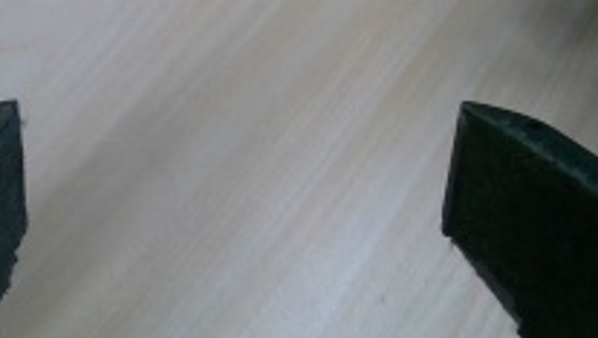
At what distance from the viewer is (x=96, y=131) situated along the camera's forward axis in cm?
19.3

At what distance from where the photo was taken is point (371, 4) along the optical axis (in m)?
0.261

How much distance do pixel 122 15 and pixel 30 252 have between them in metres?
0.087

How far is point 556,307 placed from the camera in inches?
3.33

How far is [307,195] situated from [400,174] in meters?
0.039

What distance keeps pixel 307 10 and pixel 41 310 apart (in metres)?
0.147

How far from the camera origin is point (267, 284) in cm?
20.4

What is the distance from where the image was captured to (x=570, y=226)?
0.082 m

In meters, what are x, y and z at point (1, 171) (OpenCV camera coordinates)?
(-0.041, 0.001, 0.082)

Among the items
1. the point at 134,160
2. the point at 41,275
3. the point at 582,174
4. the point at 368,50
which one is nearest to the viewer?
the point at 582,174

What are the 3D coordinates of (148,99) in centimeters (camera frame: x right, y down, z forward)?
(-5.0, -2.3, 20.4)

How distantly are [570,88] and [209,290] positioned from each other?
0.620 feet

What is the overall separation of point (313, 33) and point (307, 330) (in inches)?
4.30

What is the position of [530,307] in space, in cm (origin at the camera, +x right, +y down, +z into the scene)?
(2.9, 1.7, 8.9)

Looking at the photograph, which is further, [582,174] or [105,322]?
[105,322]

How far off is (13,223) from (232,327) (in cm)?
11.6

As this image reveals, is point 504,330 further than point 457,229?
Yes

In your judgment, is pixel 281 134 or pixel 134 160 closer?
pixel 134 160

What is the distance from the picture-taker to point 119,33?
0.207 metres

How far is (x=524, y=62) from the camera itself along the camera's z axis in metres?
0.288

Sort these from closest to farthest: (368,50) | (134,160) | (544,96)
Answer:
(134,160) → (368,50) → (544,96)

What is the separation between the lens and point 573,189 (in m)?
0.081

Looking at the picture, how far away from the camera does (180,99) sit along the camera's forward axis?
21.0cm
